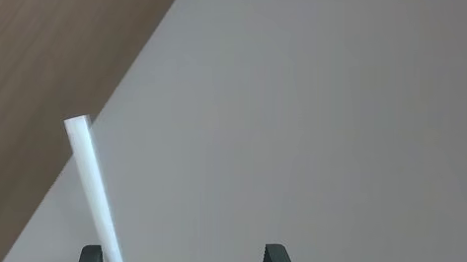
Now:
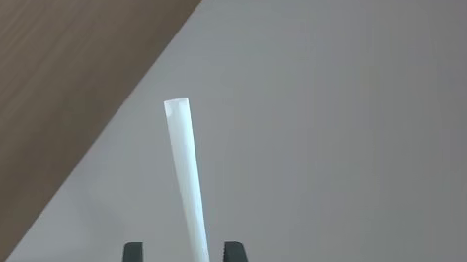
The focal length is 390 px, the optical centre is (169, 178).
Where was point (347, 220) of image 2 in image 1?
[324, 213]
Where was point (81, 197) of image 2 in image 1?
[67, 206]
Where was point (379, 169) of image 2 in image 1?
[353, 162]
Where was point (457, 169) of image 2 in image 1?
[428, 157]
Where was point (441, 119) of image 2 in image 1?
[411, 109]
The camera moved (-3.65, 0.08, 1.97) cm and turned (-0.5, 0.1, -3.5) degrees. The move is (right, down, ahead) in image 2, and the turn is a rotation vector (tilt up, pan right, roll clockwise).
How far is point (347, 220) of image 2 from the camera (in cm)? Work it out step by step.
Same point in image 1: (324, 213)
Lens distortion: small
Without the rotation = (324, 213) rotated by (0.5, -0.1, 3.5) degrees = (321, 219)
Disparity in x = 321 - 347 = -26 px
Pixels from centre = 321 - 169 = 152 px
Depth = (focal length × move right - pixels from centre × move ahead) / disparity = (390 × (-3.65) - 152 × 1.97) / (-26) = (-1423.5 - 299.44) / (-26) = -1722.94 / (-26) = 66.3 cm
